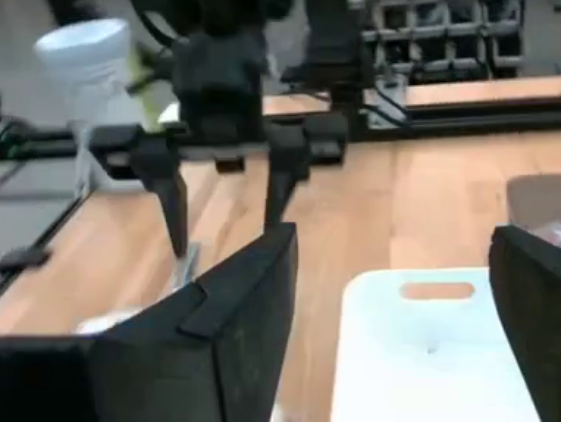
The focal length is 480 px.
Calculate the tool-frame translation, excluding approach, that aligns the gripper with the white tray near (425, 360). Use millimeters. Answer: Right 57 millimeters; down 238 millimeters
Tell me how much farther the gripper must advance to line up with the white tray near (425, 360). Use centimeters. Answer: About 21.6 centimeters
